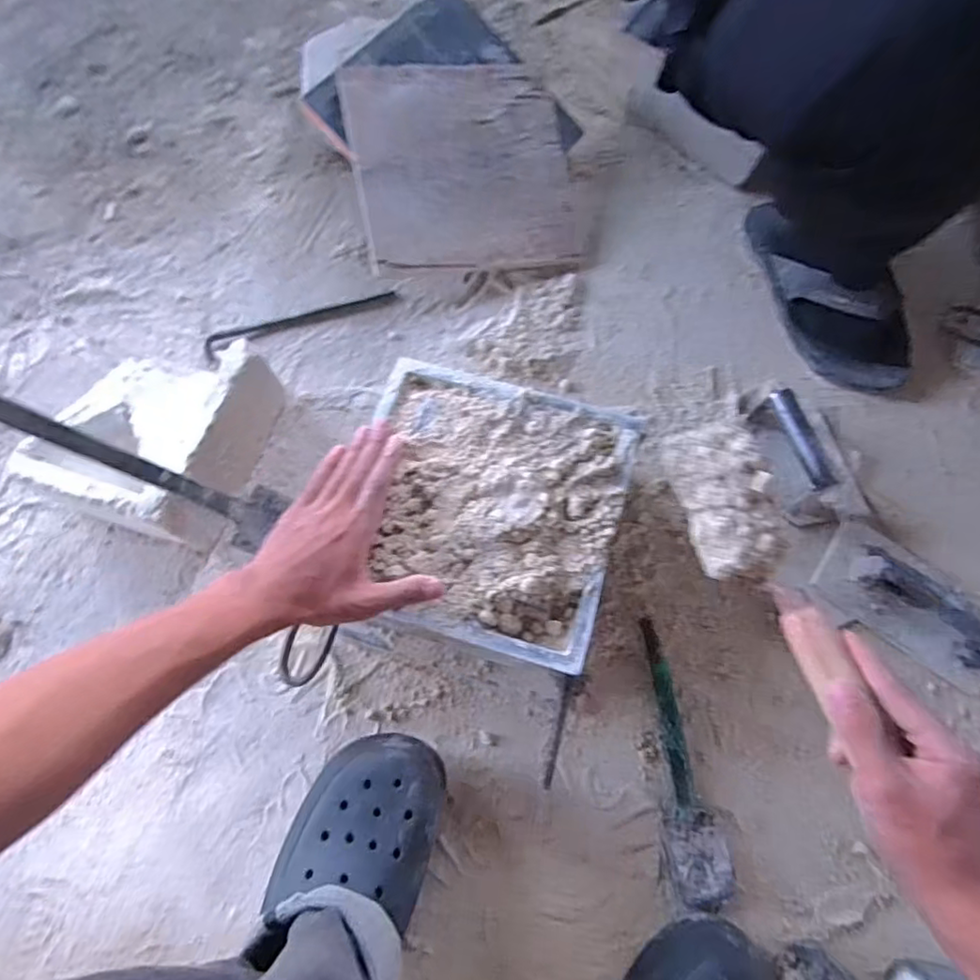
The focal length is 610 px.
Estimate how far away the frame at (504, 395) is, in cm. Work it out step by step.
Edges: (510, 382), (448, 639)
True span across the line of sight: about 22.2 cm
Apparent span = sqrt((510 - 448)^2 + (639 - 382)^2) = 264 px
Depth = focal length * true span / apparent span = 610 * 22.2 / 264 = 51.3 cm
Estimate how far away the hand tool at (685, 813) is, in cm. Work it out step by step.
Edges: (638, 621), (711, 914)
True span across the line of sight: about 27.5 cm
Apparent span = sqrt((711 - 638)^2 + (914 - 621)^2) = 302 px
Depth = focal length * true span / apparent span = 610 * 27.5 / 302 = 55.5 cm
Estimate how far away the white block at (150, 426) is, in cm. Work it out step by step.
Edges: (15, 446), (222, 533)
True span across the line of sight: about 23.1 cm
Apparent span = sqrt((222 - 15)^2 + (533 - 446)^2) = 225 px
Depth = focal length * true span / apparent span = 610 * 23.1 / 225 = 62.6 cm
